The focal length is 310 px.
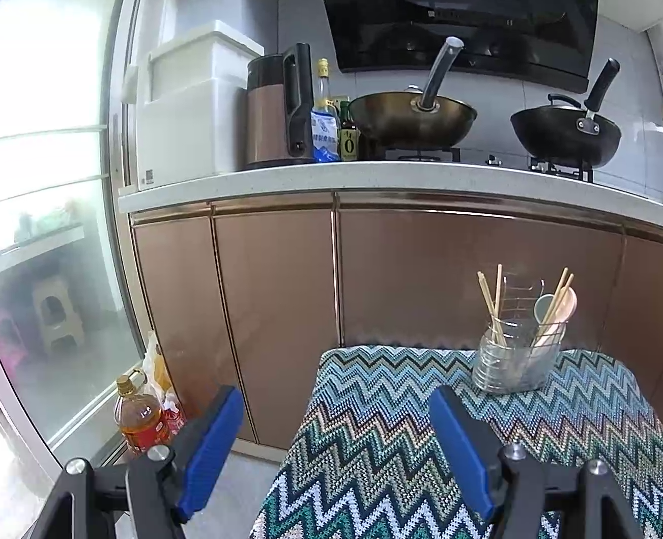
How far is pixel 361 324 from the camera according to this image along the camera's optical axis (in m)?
0.596

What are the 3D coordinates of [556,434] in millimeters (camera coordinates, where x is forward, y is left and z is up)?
(306, -317, -220)

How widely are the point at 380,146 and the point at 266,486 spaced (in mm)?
1010

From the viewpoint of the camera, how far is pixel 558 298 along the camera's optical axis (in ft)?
1.238

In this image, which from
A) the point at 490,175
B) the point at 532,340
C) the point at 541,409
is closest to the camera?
the point at 541,409

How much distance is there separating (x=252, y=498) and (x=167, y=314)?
57.2 cm

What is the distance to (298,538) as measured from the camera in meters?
0.224

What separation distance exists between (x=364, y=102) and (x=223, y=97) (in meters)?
0.309

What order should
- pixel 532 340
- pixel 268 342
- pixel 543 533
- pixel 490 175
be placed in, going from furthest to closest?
pixel 268 342 → pixel 490 175 → pixel 532 340 → pixel 543 533

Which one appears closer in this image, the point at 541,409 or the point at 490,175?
the point at 541,409

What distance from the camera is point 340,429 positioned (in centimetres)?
37.8

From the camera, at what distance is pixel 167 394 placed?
825mm

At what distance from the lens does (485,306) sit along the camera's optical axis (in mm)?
521

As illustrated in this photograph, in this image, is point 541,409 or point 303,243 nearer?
point 541,409

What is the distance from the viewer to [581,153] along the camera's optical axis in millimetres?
540

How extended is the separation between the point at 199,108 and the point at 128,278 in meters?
0.604

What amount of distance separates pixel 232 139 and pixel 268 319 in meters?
0.394

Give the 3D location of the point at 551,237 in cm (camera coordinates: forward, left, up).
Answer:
(45.1, -38.4, 6.7)

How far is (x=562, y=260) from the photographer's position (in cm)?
45.5

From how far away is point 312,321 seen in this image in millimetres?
621

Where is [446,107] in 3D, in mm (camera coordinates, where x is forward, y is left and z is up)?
(590, -247, 363)

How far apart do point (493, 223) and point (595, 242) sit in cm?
22.1

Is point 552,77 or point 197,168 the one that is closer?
point 197,168
